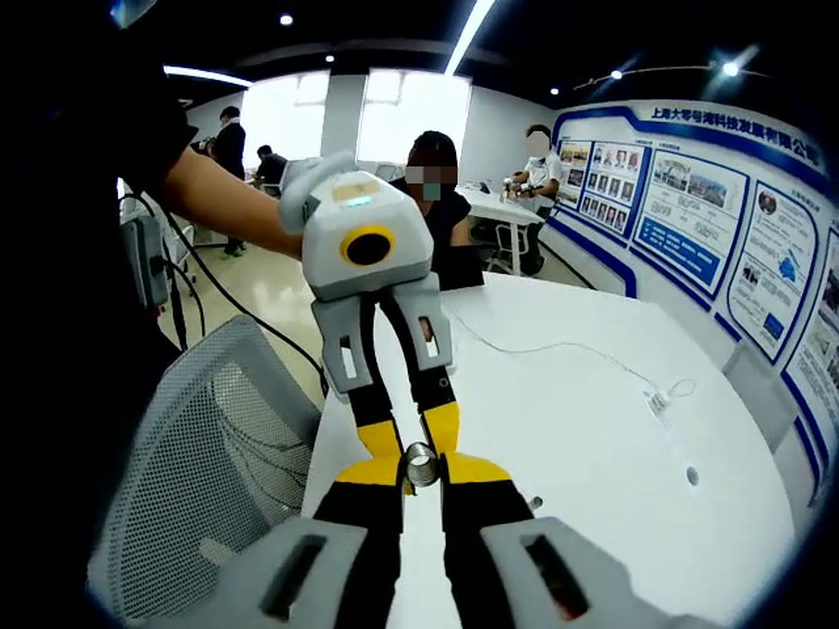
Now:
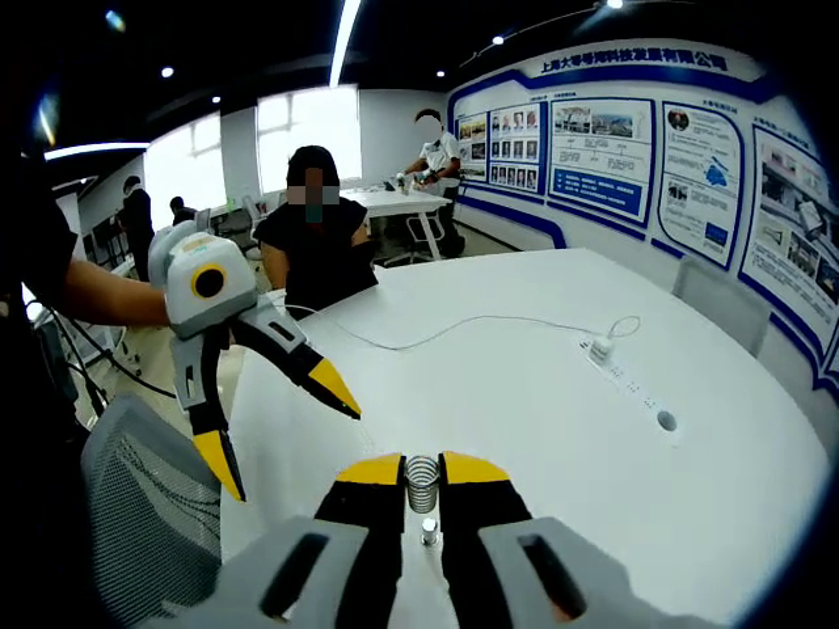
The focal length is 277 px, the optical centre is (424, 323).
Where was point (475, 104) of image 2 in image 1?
[581, 130]
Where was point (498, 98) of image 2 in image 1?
[605, 131]
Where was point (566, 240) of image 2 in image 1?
[638, 290]
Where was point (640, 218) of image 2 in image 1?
[711, 289]
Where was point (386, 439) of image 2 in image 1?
[490, 428]
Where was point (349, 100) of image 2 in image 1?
[461, 93]
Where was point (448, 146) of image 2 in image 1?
[552, 166]
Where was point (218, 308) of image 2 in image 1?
moved
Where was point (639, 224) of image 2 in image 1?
[708, 295]
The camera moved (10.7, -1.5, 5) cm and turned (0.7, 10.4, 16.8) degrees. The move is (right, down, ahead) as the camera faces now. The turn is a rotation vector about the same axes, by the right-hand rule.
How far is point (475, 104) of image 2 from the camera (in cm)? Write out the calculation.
In image 1: (581, 130)
Lens distortion: too large to triangulate
Depth ~ 298.2 cm
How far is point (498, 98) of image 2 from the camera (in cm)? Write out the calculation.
In image 1: (605, 131)
Lens distortion: too large to triangulate
Depth ~ 251.4 cm
